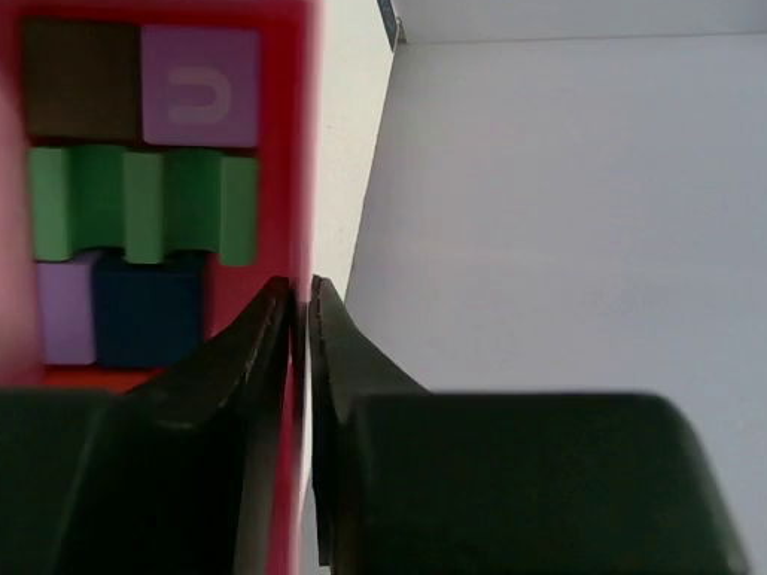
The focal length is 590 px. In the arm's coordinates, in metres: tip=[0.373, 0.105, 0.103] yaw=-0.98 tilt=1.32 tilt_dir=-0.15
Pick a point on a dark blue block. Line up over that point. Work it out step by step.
Dark blue block: at (148, 309)
Where the gripper would land: (213, 284)
Error right in the picture ≈ -0.011 m
Error up in the picture ≈ -0.006 m
Picture right, in the arm's axes = (cos(yaw), sin(yaw)) = (cos(-0.98), sin(-0.98)) = (0.557, -0.830)
Picture up, in the arm's axes = (-sin(yaw), cos(yaw)) = (0.830, 0.557)
Move = error right · picture right + error up · picture up = -0.011 · (0.557, -0.830) + (-0.006) · (0.830, 0.557) = (-0.011, 0.006) m
Goal = tip + move = (0.373, 0.105) + (-0.011, 0.006) = (0.362, 0.111) m
Distance to move = √((-0.011)² + 0.006²) = 0.013 m
Lined up before the move (within 0.02 m)? 0.013 < 0.02, so yes
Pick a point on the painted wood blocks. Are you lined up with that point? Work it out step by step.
Painted wood blocks: at (145, 262)
Where the gripper would land: (213, 284)
Error right in the picture ≈ -0.011 m
Error up in the picture ≈ 0.006 m
Picture right, in the arm's axes = (cos(yaw), sin(yaw)) = (cos(-0.98), sin(-0.98)) = (0.557, -0.830)
Picture up, in the arm's axes = (-sin(yaw), cos(yaw)) = (0.830, 0.557)
Move = error right · picture right + error up · picture up = -0.011 · (0.557, -0.830) + 0.006 · (0.830, 0.557) = (-0.001, 0.012) m
Goal = tip + move = (0.373, 0.105) + (-0.001, 0.012) = (0.372, 0.117) m
Distance to move = √((-0.001)² + 0.012²) = 0.012 m
Lined up (within 0.02 m)? 0.012 < 0.02, so yes
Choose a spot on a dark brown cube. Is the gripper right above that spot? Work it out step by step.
Dark brown cube: at (81, 81)
Where the gripper would land: (213, 284)
Error right in the picture ≈ -0.026 m
Error up in the picture ≈ 0.051 m
Picture right, in the arm's axes = (cos(yaw), sin(yaw)) = (cos(-0.98), sin(-0.98)) = (0.557, -0.830)
Picture up, in the arm's axes = (-sin(yaw), cos(yaw)) = (0.830, 0.557)
Move = error right · picture right + error up · picture up = -0.026 · (0.557, -0.830) + 0.051 · (0.830, 0.557) = (0.028, 0.050) m
Goal = tip + move = (0.373, 0.105) + (0.028, 0.050) = (0.401, 0.155) m
Distance to move = √(0.028² + 0.050²) = 0.057 m
Lined up (within 0.02 m)? 0.057 ≥ 0.02, so no
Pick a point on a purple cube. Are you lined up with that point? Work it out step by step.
Purple cube: at (203, 87)
Where the gripper would land: (213, 284)
Error right in the picture ≈ -0.013 m
Error up in the picture ≈ 0.051 m
Picture right, in the arm's axes = (cos(yaw), sin(yaw)) = (cos(-0.98), sin(-0.98)) = (0.557, -0.830)
Picture up, in the arm's axes = (-sin(yaw), cos(yaw)) = (0.830, 0.557)
Move = error right · picture right + error up · picture up = -0.013 · (0.557, -0.830) + 0.051 · (0.830, 0.557) = (0.035, 0.039) m
Goal = tip + move = (0.373, 0.105) + (0.035, 0.039) = (0.408, 0.144) m
Distance to move = √(0.035² + 0.039²) = 0.052 m
Lined up (within 0.02 m)? 0.052 ≥ 0.02, so no
